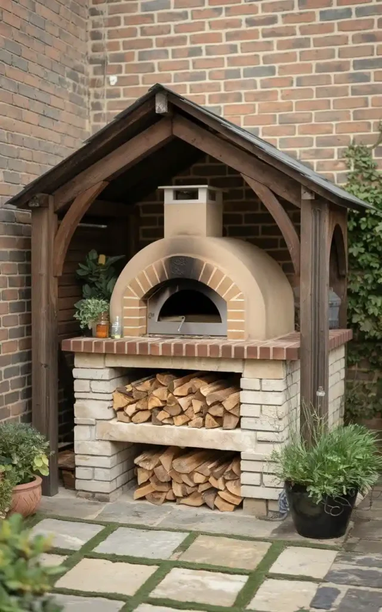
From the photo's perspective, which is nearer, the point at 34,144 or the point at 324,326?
the point at 324,326

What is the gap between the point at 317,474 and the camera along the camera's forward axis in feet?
16.1

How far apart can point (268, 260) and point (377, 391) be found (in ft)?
5.16

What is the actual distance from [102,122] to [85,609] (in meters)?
4.76

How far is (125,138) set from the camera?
5.80 metres

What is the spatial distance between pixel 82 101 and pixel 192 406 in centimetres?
327

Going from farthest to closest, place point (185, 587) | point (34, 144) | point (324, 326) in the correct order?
point (34, 144) > point (324, 326) > point (185, 587)

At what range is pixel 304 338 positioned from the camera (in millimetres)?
5410

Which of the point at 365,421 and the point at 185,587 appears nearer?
the point at 185,587

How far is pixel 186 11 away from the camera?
23.6 ft

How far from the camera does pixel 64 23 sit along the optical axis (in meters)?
6.99

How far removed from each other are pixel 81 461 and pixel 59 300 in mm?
1397

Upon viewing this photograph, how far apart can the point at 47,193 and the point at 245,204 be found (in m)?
1.98

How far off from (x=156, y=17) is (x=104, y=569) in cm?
504

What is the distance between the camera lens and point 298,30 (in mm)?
6867

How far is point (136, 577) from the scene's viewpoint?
14.7 ft

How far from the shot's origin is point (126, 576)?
4.49 meters

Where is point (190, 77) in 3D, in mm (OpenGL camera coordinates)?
(-3, 2105, -7211)

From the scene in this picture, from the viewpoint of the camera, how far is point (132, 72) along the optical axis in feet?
24.2

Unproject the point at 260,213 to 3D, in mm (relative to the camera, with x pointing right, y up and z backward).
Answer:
(631, 842, -7078)

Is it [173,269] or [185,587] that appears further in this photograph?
[173,269]

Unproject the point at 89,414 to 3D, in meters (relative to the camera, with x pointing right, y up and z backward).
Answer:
(-0.77, -0.83, -5.98)

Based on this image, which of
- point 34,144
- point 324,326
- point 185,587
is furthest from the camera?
point 34,144
